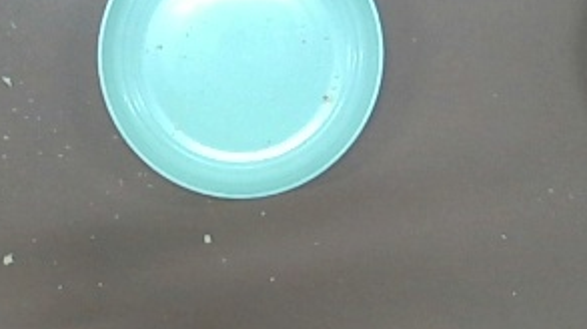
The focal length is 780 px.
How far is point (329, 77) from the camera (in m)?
0.554
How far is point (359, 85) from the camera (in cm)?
54.8
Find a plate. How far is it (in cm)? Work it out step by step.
Location: (239, 29)
Edges: (99, 55), (381, 55)
Size in the image = 381 - 99 = 282 px
Physical size ≈ 19.7 cm
Distance = focal length * physical size / size in the image = 780 * 19.7 / 282 = 54.5 cm
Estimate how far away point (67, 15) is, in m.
0.557
